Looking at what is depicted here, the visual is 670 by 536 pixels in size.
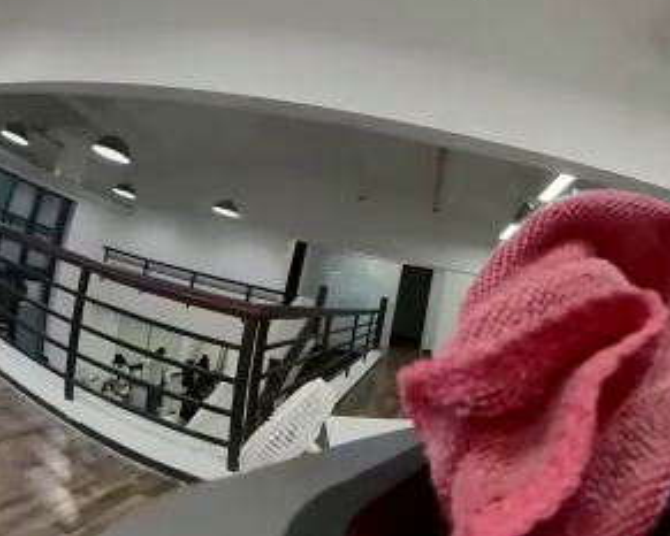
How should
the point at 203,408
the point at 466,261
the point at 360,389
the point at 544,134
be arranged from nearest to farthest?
the point at 544,134, the point at 203,408, the point at 360,389, the point at 466,261

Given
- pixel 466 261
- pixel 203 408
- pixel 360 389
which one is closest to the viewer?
pixel 203 408

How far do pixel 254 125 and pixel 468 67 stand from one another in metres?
4.134

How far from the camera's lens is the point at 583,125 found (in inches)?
61.73

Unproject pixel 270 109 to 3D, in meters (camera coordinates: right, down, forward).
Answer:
(-0.449, -0.959, 2.175)

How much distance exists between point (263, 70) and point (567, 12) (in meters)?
2.074

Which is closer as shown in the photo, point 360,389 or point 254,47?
point 254,47

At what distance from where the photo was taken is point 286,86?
2.034m

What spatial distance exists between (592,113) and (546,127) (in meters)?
0.357

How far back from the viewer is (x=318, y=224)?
22.384ft

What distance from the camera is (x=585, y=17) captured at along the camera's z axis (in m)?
1.607

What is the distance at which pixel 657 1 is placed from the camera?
121.6 cm

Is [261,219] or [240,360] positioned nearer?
[240,360]

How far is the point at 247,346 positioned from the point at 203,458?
70.1 cm

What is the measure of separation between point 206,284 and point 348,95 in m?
6.627

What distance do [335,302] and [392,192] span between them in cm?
258.4

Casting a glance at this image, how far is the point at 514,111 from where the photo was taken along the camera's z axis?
5.532 ft

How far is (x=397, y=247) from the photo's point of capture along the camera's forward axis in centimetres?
646.6

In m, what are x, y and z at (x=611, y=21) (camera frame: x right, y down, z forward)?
(1.746, -1.809, 1.548)

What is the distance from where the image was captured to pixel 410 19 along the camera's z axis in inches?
75.73

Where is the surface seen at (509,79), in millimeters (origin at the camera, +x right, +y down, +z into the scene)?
(956, -1161, 1723)

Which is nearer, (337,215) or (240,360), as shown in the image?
(240,360)

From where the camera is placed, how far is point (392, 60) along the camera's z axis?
1.911m
